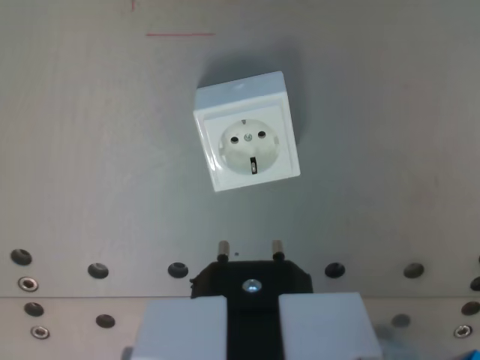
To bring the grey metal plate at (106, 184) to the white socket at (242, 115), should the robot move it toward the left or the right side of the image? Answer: right
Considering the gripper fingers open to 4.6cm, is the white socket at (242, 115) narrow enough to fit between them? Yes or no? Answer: No
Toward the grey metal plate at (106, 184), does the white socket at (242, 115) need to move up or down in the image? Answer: down
